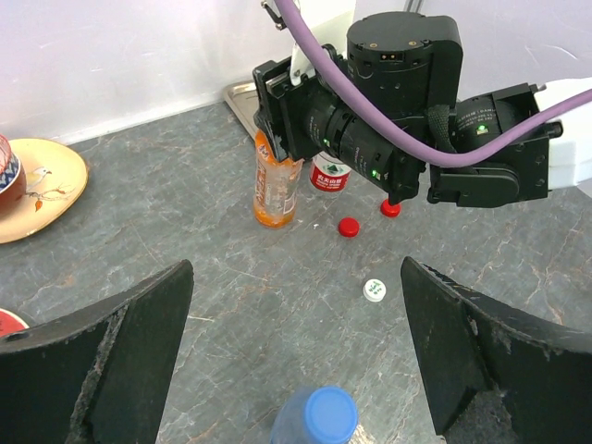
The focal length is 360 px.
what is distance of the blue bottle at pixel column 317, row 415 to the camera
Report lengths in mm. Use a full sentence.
The estimated depth of the blue bottle at pixel column 317, row 415 from the camera is 211 mm.
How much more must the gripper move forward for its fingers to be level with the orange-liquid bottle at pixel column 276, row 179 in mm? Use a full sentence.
In the gripper's forward direction, the gap from the tips to the orange-liquid bottle at pixel column 276, row 179 measures 252 mm.
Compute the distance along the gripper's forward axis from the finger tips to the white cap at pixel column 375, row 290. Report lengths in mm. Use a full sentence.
In the gripper's forward direction, the gap from the tips to the white cap at pixel column 375, row 290 measures 168 mm.
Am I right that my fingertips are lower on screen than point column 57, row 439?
No.
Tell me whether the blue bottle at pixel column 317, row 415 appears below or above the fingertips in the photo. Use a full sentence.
The blue bottle at pixel column 317, row 415 appears below the fingertips in the photo.
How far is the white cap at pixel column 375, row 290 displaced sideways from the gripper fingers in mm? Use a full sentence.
Relative to the jaws, the side-to-side position of the white cap at pixel column 375, row 290 is 104 mm right.
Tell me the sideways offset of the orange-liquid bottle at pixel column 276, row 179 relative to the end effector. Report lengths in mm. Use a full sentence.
Laterally, the orange-liquid bottle at pixel column 276, row 179 lies away from the gripper tips by 30 mm left.
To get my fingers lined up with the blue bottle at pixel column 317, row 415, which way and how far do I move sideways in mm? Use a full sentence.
Relative to the jaws, the side-to-side position of the blue bottle at pixel column 317, row 415 is 11 mm right.
